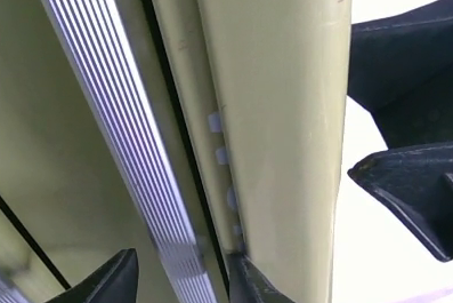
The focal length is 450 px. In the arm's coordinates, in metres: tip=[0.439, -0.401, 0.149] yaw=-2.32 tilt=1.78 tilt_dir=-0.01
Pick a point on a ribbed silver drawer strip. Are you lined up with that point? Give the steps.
Ribbed silver drawer strip: pixel (122, 126)
Going straight down, the gripper lands at: (182, 261)
Error right in the image: about -0.044 m
Error up in the image: about -0.032 m, ignoring height (the point only appears above the landing spot because of the viewpoint)
Image right, in the arm's axes = (cos(yaw), sin(yaw)) = (cos(-2.32), sin(-2.32)) = (-0.681, -0.732)
Image up, in the arm's axes = (-sin(yaw), cos(yaw)) = (0.732, -0.681)
Move = error right * image right + error up * image up = -0.044 * (-0.681, -0.732) + (-0.032) * (0.732, -0.681) = (0.007, 0.054) m
Target = tip + move = (0.439, -0.401) + (0.007, 0.054) = (0.446, -0.347) m
Distance to move = sqrt(0.007^2 + 0.054^2) = 0.054 m
Lined up (within 0.02 m)? 0.054 >= 0.02, so no
